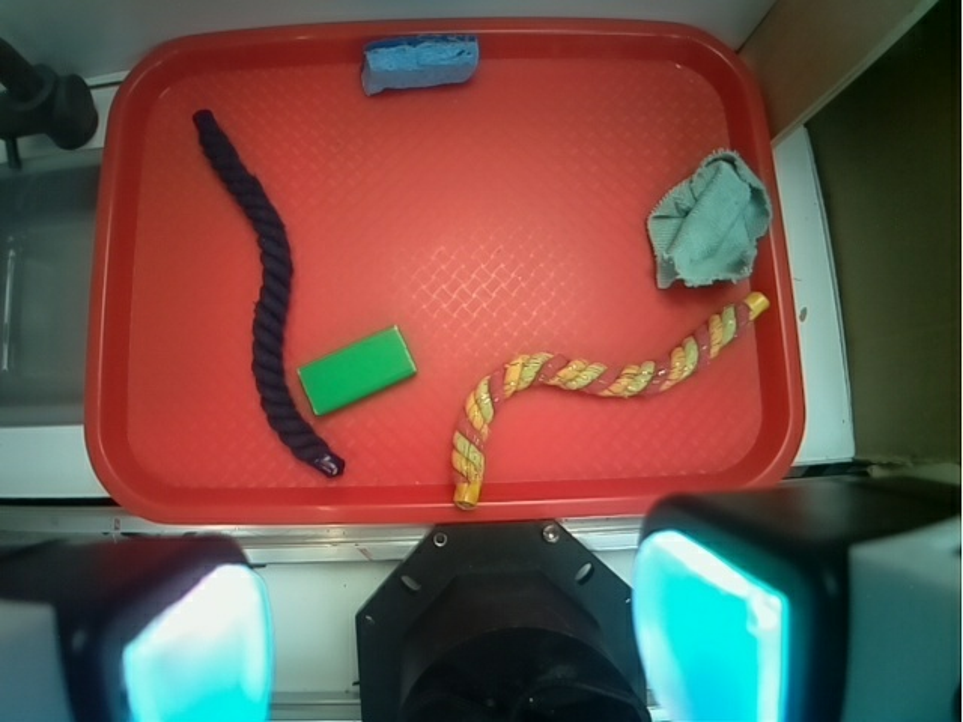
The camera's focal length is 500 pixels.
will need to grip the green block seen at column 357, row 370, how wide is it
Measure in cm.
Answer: About 2.9 cm
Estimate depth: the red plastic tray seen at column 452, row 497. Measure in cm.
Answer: About 26.1 cm
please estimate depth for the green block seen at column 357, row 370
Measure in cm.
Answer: About 26.9 cm
